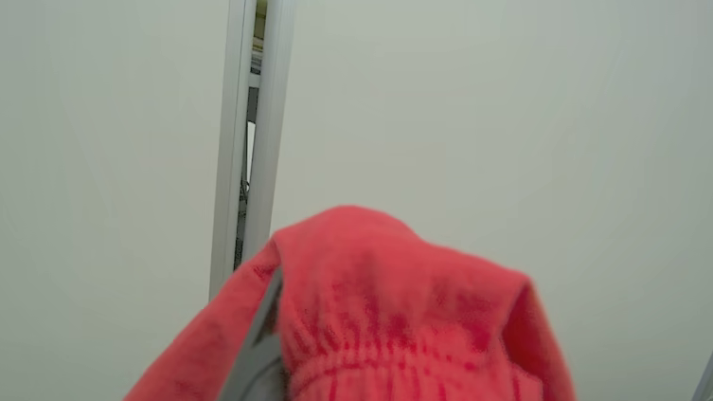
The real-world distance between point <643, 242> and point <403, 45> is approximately 0.57 meters.
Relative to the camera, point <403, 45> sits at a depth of 0.62 meters.
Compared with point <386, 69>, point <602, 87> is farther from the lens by 0.11 meters.
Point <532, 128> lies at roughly 0.71 meters from the camera.
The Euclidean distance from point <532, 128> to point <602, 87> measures 0.13 meters.
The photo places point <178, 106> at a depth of 0.55 meters.
